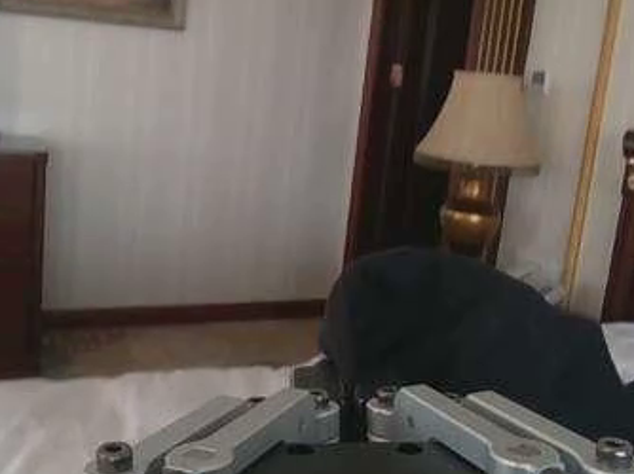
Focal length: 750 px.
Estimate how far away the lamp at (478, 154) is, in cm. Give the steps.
Real span ≈ 57.7 cm
Edges: (441, 228), (518, 76)
Span in the image = √((518 - 441)² + (228 - 76)²) = 170 px
Distance = focal length × real span / span in the image = 750 × 57.7 / 170 = 254.6 cm
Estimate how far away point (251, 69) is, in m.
3.54
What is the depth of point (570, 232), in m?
2.50
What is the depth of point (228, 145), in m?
3.57
